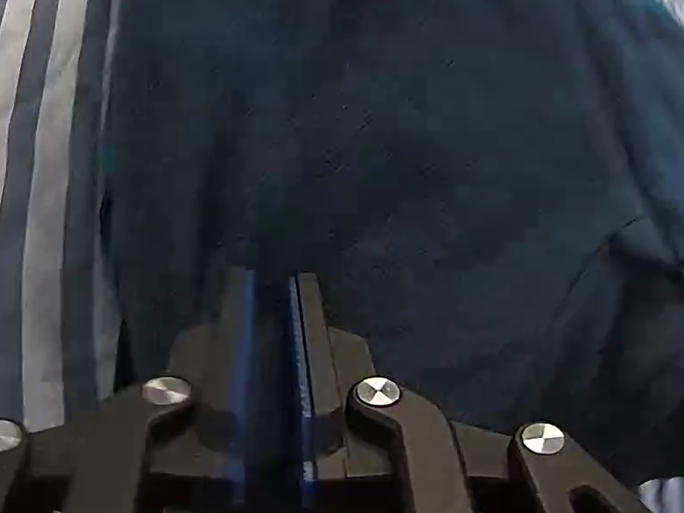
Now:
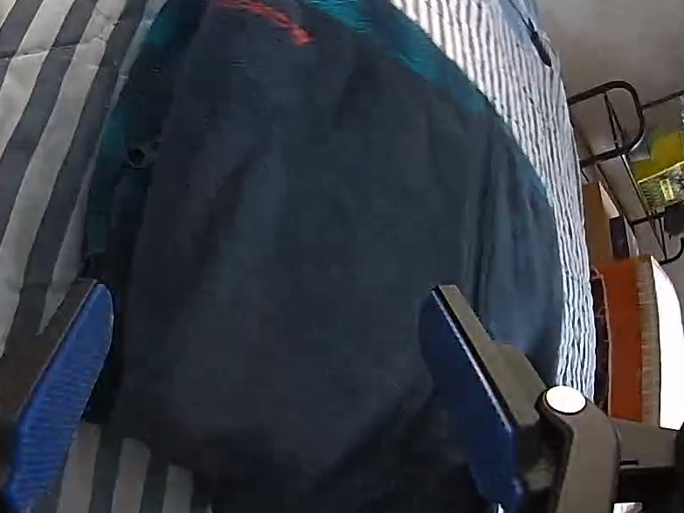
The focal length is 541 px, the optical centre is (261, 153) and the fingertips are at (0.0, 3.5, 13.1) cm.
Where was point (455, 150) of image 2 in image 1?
[528, 2]
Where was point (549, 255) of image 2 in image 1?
out of view
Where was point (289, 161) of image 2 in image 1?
[295, 101]
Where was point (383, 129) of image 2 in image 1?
[415, 16]
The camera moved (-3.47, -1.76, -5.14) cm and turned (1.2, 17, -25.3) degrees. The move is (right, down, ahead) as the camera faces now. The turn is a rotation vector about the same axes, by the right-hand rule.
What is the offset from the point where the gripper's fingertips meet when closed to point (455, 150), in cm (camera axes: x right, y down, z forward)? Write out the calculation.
In image 1: (528, 2)
Lens distortion: too large to triangulate
Depth ≈ 24.7 cm
Right of the camera ≈ 9.3 cm
Down from the camera ≈ -0.1 cm
From the fingertips = (right, down, depth) - fingertips = (9.3, -0.1, 24.7) - (0.0, 3.5, 13.1) = (9.3, -3.6, 11.6) cm
Between the fingers? no
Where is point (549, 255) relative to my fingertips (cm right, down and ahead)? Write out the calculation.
In image 1: out of view, so can't triangulate
Depth ≈ 29.4 cm
Right of the camera ≈ 17.8 cm
Down from the camera ≈ 6.3 cm
From the fingertips = (right, down, depth) - fingertips = (17.8, 6.3, 29.4) - (0.0, 3.5, 13.1) = (17.8, 2.8, 16.3) cm
Between the fingers? no
